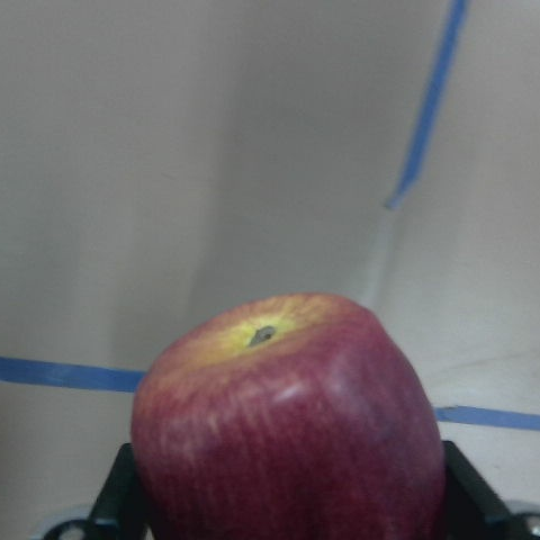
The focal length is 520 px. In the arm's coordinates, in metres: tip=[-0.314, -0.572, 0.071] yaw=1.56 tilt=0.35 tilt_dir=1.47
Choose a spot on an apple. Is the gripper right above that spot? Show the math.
Apple: at (285, 424)
Going straight down, the gripper lands at: (213, 376)
Offset right in the image ≈ -0.016 m (measured parallel to the ground, though from here the point appears right of the landing spot)
Offset up in the image ≈ 0.030 m (measured parallel to the ground, though from here the point appears below the landing spot)
Image right, in the arm's axes = (cos(yaw), sin(yaw)) = (cos(1.56), sin(1.56)) = (0.011, 1.000)
Image up, in the arm's axes = (-sin(yaw), cos(yaw)) = (-1.000, 0.011)
Move = offset right × image right + offset up × image up = -0.016 × (0.011, 1.000) + 0.030 × (-1.000, 0.011) = (-0.030, -0.016) m
New position = tip + move = (-0.314, -0.572) + (-0.030, -0.016) = (-0.344, -0.588) m
Length of the move = √((-0.030)² + (-0.016)²) = 0.034 m
Lined up (within 0.02 m)? 0.034 ≥ 0.02, so no
